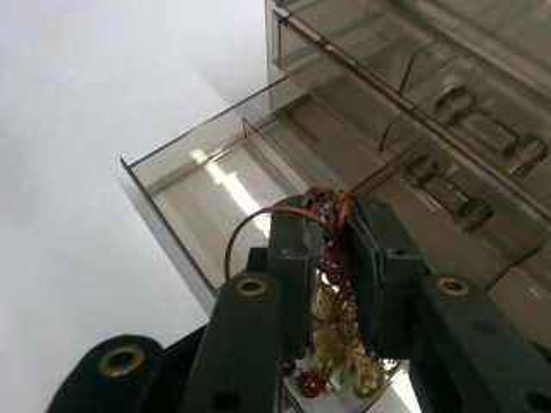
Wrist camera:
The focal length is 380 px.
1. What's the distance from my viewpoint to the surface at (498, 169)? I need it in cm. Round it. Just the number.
12
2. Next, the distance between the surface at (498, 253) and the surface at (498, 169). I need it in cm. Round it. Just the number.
4
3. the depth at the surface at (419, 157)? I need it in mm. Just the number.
147
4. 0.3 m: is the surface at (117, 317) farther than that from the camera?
no
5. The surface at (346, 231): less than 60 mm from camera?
no
